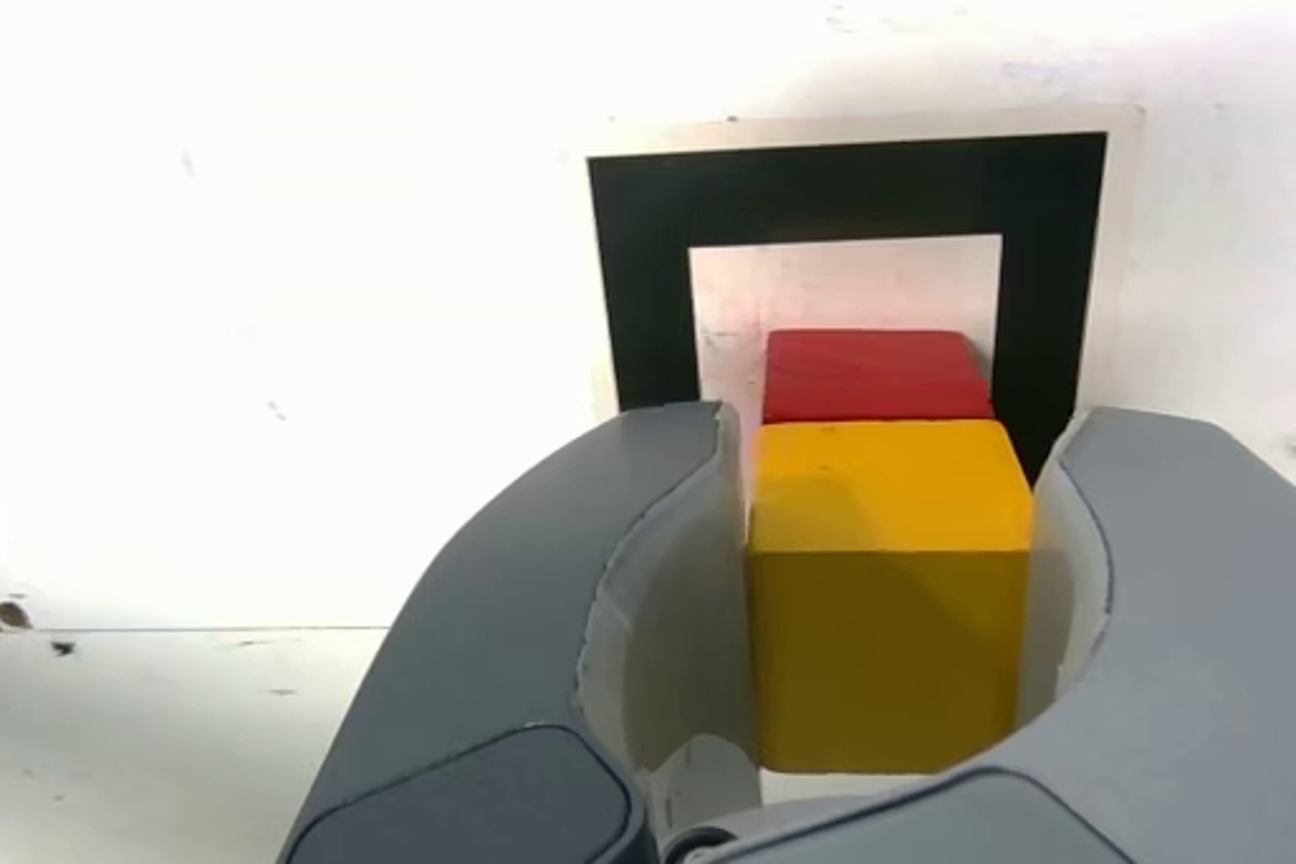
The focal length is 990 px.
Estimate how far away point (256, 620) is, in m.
0.248
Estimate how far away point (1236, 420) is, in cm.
20.9
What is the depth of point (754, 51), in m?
0.177
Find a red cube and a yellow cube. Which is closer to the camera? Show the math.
Red cube: pixel (875, 375), depth ≈ 17.7 cm
Yellow cube: pixel (890, 615), depth ≈ 12.5 cm
Comparison: 12.5 < 17.7
Closer to the camera: yellow cube
